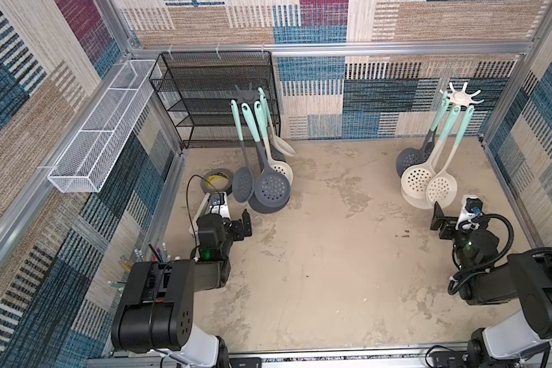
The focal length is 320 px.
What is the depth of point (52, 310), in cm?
68.3
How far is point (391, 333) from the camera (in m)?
0.81
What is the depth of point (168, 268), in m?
0.53
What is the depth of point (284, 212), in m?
1.04
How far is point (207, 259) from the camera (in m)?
0.75
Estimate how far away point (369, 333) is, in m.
0.81
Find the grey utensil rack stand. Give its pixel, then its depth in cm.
(248, 96), 76.2 cm
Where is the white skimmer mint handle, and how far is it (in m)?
(283, 146), 1.065 m
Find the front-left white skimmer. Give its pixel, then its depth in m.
(280, 170), 0.955 m
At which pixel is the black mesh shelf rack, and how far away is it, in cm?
(197, 87), 108.2 cm
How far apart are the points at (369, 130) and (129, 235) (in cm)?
88.1
